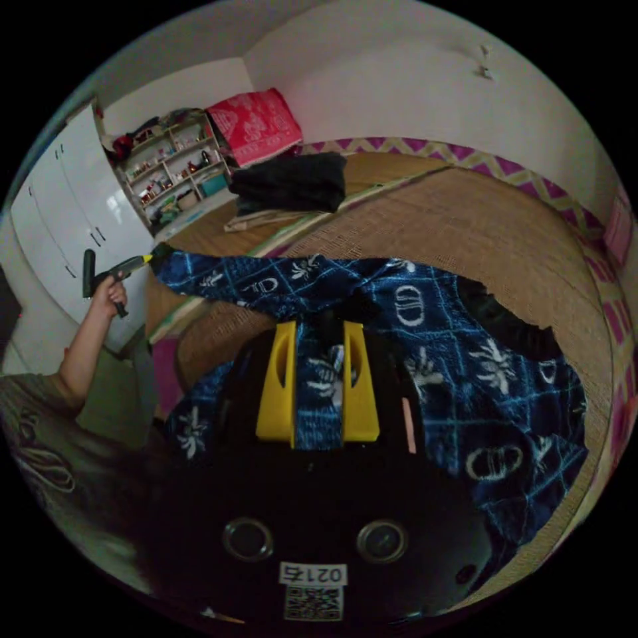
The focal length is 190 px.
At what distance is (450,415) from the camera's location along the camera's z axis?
0.175 metres

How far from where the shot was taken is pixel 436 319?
248 millimetres

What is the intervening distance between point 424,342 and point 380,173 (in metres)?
0.946

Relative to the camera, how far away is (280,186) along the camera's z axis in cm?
45.6

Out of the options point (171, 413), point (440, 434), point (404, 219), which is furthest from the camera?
point (404, 219)

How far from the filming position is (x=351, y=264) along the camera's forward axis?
1.161 feet

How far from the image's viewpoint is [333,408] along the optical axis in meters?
0.214

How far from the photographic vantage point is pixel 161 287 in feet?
1.687

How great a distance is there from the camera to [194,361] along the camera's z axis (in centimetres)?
30.2

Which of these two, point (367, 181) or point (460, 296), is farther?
point (367, 181)

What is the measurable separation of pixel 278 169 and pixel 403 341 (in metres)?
0.584

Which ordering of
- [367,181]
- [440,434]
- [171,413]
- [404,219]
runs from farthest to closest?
[367,181] > [404,219] > [171,413] > [440,434]

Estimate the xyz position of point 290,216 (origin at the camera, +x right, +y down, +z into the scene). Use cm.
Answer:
(-9.7, -34.1, 53.3)

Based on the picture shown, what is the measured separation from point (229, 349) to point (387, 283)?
29.4cm

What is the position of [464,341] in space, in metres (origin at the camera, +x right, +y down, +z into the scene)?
(0.201, 0.023, 0.219)

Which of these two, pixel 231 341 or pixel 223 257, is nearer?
pixel 231 341

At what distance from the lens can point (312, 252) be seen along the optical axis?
16.00 inches

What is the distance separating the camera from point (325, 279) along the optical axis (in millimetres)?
343

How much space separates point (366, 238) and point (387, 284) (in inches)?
6.51

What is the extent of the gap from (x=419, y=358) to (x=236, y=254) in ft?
1.703

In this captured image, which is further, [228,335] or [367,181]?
[367,181]

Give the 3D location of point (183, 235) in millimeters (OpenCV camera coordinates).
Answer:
(-789, -509, 836)

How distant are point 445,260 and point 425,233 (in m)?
0.108
